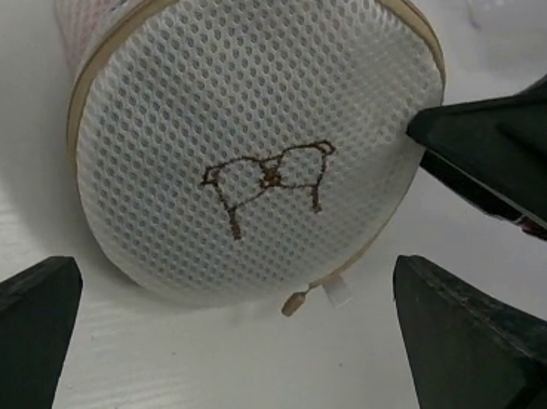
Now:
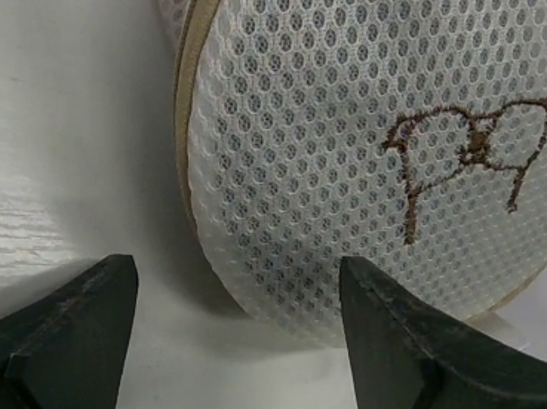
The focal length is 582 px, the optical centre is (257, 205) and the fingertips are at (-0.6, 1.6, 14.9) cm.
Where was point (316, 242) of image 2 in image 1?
[170, 243]
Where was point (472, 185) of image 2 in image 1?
[276, 200]
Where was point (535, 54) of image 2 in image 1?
[295, 118]
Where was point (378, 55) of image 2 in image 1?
[183, 135]
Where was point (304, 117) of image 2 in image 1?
[143, 175]
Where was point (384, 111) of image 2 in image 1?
[196, 165]
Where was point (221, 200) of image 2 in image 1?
[105, 225]
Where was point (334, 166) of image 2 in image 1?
[170, 199]
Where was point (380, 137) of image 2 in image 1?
[197, 179]
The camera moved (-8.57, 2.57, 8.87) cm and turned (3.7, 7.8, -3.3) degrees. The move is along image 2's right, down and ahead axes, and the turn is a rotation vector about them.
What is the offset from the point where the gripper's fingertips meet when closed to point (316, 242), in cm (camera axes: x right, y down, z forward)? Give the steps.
In image 1: (170, 243)
Lens distortion: small
Corrected for the turn = (170, 243) rotated by (-3.7, -7.8, 3.3) degrees = (83, 275)
Parallax in x = 83 - 316 = -233 px
Pixels from centre = 83 - 257 = -174 px
Depth = (focal length * move right - pixels from centre * move ahead) / parallax = (582 * (-8.57) - (-174) * 8.87) / (-233) = (-4987.74 - (-1543.38)) / (-233) = -3444.36 / (-233) = 14.8 cm
Right of the camera = (x - centre x) * depth / focal length = (316 - 257) * 14.8 / 582 = 1.5 cm
Down from the camera = (y - centre y) * depth / focal length = (242 - 205) * 14.8 / 582 = 0.9 cm
From the fingertips = (right, down, depth) - fingertips = (1.5, 0.9, 14.8) - (-0.6, 1.6, 14.9) = (2.1, -0.7, -0.1) cm
If I closed now, would that point be between the fingertips? maybe
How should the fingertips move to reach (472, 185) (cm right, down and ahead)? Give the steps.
In image 1: (276, 200)
Lens distortion: small
Corrected for the turn = (276, 200) rotated by (-3.7, -7.8, 3.3) degrees = (196, 237)
Parallax in x = 196 - 472 = -276 px
Pixels from centre = 196 - 257 = -61 px
Depth = (focal length * move right - pixels from centre * move ahead) / parallax = (582 * (-8.57) - (-61) * 8.87) / (-276) = (-4987.74 - (-541.07)) / (-276) = -4446.67 / (-276) = 16.1 cm
Right of the camera = (x - centre x) * depth / focal length = (472 - 257) * 16.1 / 582 = 5.9 cm
Down from the camera = (y - centre y) * depth / focal length = (185 - 205) * 16.1 / 582 = -0.6 cm
From the fingertips = (right, down, depth) - fingertips = (5.9, -0.6, 16.1) - (-0.6, 1.6, 14.9) = (6.5, -2.2, 1.2) cm
If I closed now, would that point be between the fingertips? no
